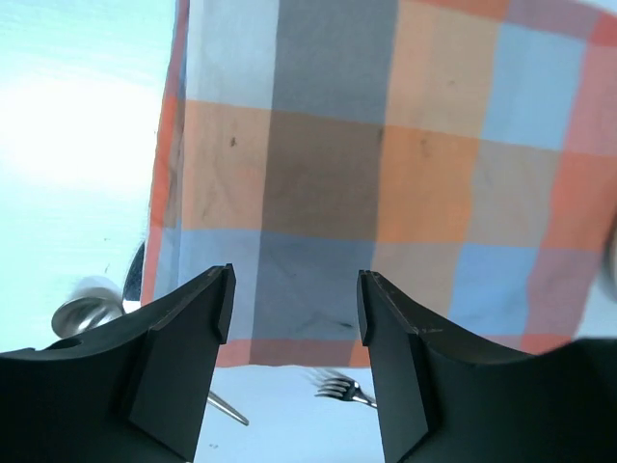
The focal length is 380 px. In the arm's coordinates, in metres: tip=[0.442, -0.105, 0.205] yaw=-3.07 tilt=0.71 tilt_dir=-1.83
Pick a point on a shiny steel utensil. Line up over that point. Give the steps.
Shiny steel utensil: at (337, 386)
Going straight down, the gripper lands at: (245, 209)
Offset right in the picture: about 0.092 m
Offset up in the picture: about -0.195 m
Picture right, in the arm's axes = (cos(yaw), sin(yaw)) = (cos(-3.07), sin(-3.07)) = (-0.997, -0.072)
Picture up, in the arm's axes = (-sin(yaw), cos(yaw)) = (0.072, -0.997)
Move = offset right * picture right + offset up * picture up = 0.092 * (-0.997, -0.072) + (-0.195) * (0.072, -0.997) = (-0.106, 0.188) m
New position = tip + move = (0.442, -0.105) + (-0.106, 0.188) = (0.336, 0.083) m
Length of the move = sqrt((-0.106)^2 + 0.188^2) = 0.216 m
Lined up before moving (within 0.02 m)? 0.216 >= 0.02, so no
